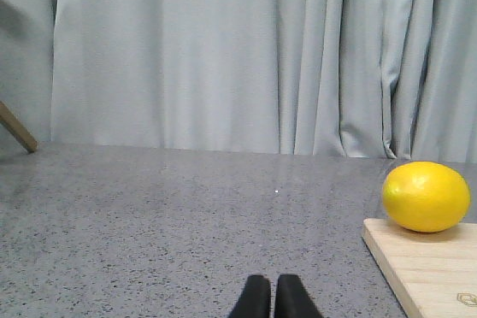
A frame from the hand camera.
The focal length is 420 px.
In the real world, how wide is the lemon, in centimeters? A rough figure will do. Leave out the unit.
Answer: 8
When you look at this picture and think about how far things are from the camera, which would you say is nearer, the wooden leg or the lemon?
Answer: lemon
